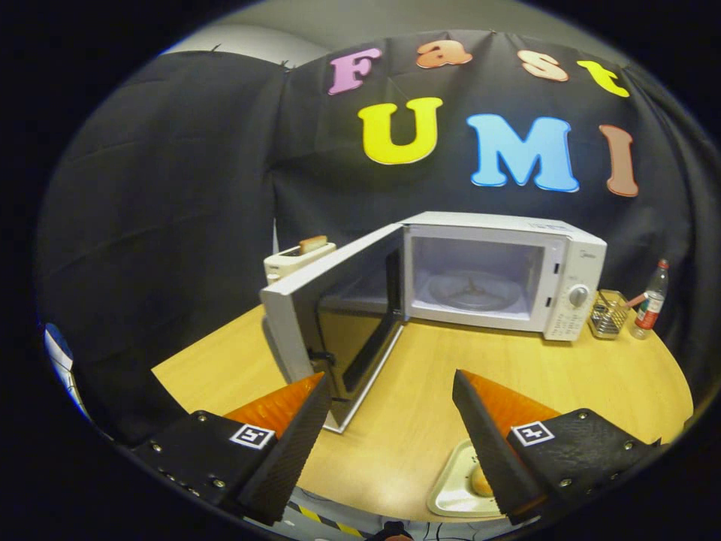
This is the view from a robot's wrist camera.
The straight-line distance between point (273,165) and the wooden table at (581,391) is 124.8 centimetres.
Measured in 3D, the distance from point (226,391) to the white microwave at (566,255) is 65.0 centimetres.
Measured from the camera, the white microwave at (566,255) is 29.0 centimetres away.
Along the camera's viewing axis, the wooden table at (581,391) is 21.3 centimetres out.
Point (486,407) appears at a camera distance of 8.7 centimetres.
